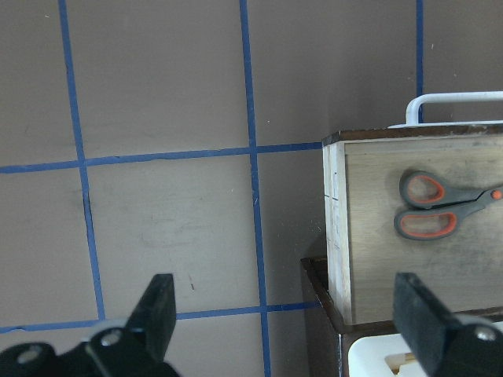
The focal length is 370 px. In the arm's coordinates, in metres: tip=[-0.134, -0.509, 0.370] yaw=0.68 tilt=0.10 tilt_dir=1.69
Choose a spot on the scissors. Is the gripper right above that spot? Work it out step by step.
Scissors: pixel (444, 206)
Where the gripper would land: (258, 183)
Error right in the image ≈ 0.204 m
Error up in the image ≈ -0.016 m
Image right, in the arm's axes = (cos(yaw), sin(yaw)) = (cos(0.68), sin(0.68)) = (0.778, 0.629)
Image up, in the arm's axes = (-sin(yaw), cos(yaw)) = (-0.629, 0.778)
Move = error right × image right + error up × image up = 0.204 × (0.778, 0.629) + (-0.016) × (-0.629, 0.778) = (0.169, 0.116) m
Target = tip + move = (-0.134, -0.509) + (0.169, 0.116) = (0.035, -0.393) m
Length of the move = √(0.169² + 0.116²) = 0.205 m
Lined up (within 0.02 m)? 0.205 ≥ 0.02, so no
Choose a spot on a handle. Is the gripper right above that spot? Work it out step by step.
Handle: pixel (470, 96)
Where the gripper would land: (258, 183)
Error right in the image ≈ 0.213 m
Error up in the image ≈ 0.101 m
Image right, in the arm's axes = (cos(yaw), sin(yaw)) = (cos(0.68), sin(0.68)) = (0.778, 0.629)
Image up, in the arm's axes = (-sin(yaw), cos(yaw)) = (-0.629, 0.778)
Move = error right × image right + error up × image up = 0.213 × (0.778, 0.629) + 0.101 × (-0.629, 0.778) = (0.102, 0.213) m
Target = tip + move = (-0.134, -0.509) + (0.102, 0.213) = (-0.032, -0.296) m
Length of the move = √(0.102² + 0.213²) = 0.236 m
Lined up (within 0.02 m)? 0.236 ≥ 0.02, so no
